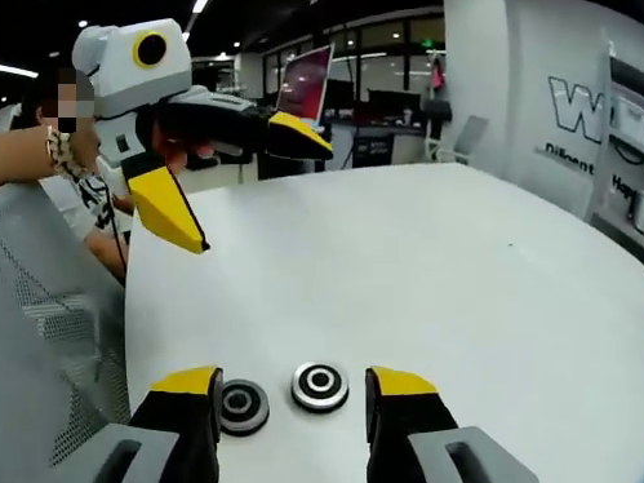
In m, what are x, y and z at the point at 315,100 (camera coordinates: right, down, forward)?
(-0.010, -0.374, 0.654)

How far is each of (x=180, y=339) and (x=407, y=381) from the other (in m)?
0.211

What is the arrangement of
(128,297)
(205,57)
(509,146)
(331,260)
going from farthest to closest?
(205,57), (509,146), (331,260), (128,297)

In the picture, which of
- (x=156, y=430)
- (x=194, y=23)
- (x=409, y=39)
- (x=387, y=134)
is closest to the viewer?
(x=156, y=430)

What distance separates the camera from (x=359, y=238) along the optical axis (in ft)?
1.354

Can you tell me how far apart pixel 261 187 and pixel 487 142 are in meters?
2.022

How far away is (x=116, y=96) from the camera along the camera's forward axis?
117 mm

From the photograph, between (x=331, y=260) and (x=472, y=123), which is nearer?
(x=331, y=260)

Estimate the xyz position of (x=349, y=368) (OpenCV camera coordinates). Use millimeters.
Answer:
(25, 107, 212)

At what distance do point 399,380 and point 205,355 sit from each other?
0.180m

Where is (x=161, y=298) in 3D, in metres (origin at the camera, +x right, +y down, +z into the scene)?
(-0.175, 0.065, 0.260)

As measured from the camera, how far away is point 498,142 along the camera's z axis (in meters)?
1.782

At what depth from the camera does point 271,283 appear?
11.97 inches

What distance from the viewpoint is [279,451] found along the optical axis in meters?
0.143

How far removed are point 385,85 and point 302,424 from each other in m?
4.023

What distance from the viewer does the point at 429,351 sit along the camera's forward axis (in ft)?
0.749

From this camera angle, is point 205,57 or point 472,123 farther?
point 205,57

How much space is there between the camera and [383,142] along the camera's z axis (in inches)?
87.51

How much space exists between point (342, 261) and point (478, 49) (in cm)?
245.8

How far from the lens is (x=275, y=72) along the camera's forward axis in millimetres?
4672

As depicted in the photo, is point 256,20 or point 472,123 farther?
point 256,20

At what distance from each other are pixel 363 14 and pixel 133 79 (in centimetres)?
423.0

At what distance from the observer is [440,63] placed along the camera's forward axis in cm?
192.8
